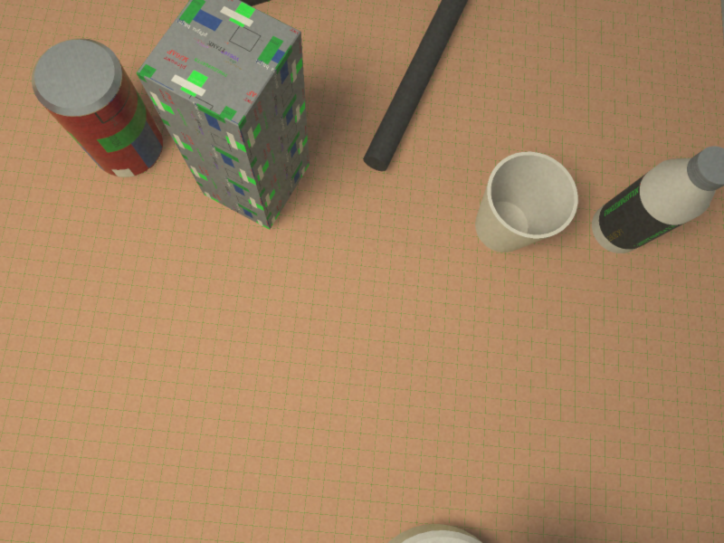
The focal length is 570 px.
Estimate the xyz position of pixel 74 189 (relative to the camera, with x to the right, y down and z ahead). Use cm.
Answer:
(-26.8, -7.6, 53.2)

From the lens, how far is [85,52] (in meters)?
0.431

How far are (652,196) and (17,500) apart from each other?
0.569 metres

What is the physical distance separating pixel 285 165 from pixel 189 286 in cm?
14.4

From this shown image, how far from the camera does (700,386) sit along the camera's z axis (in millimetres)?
524

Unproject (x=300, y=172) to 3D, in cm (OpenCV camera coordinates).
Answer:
(-5.7, -9.3, 53.5)

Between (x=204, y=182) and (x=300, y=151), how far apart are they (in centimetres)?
8.8

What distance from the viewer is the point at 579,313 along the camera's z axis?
0.534m

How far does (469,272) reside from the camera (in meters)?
0.536

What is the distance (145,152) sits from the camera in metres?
0.512

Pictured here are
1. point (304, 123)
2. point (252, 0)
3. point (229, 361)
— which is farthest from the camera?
point (252, 0)

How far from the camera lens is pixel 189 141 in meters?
0.413

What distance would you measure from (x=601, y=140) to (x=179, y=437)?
492 mm

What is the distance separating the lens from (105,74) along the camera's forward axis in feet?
1.405

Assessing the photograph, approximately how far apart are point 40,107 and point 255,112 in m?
0.317

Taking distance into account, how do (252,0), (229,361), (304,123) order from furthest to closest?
(252,0) → (229,361) → (304,123)

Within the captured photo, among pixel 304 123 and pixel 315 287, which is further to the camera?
pixel 315 287

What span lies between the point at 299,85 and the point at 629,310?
1.201 feet

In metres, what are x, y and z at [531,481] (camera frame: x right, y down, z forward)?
(0.147, 0.182, 0.495)

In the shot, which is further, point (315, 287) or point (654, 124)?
point (654, 124)

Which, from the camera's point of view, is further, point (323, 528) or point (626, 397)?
point (626, 397)

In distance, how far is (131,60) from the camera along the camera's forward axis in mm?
567

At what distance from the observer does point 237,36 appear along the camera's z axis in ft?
1.162
